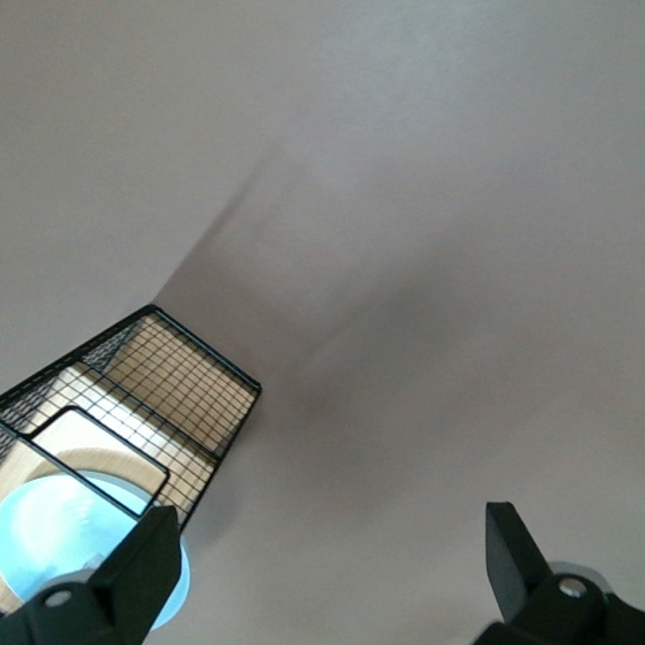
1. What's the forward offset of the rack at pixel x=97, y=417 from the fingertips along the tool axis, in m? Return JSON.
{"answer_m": 0.261}
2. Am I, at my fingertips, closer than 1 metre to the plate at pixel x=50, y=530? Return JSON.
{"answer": true}
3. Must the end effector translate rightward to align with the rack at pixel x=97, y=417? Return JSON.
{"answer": false}
